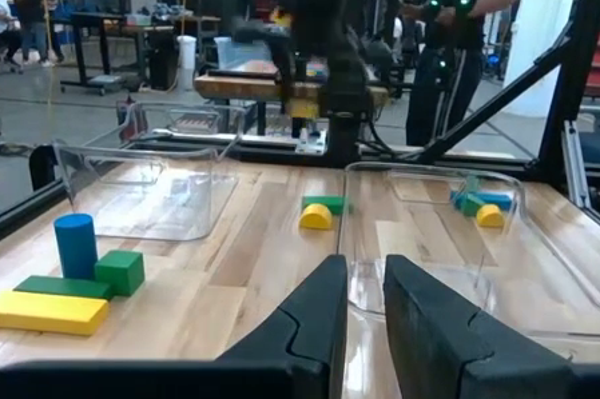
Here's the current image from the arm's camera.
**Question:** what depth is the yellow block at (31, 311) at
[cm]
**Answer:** 32.9

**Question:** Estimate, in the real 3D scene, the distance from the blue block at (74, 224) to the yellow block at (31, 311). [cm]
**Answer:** 7.6

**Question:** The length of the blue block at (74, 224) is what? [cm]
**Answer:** 5.7

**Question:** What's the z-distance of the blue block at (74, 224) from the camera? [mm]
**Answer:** 367

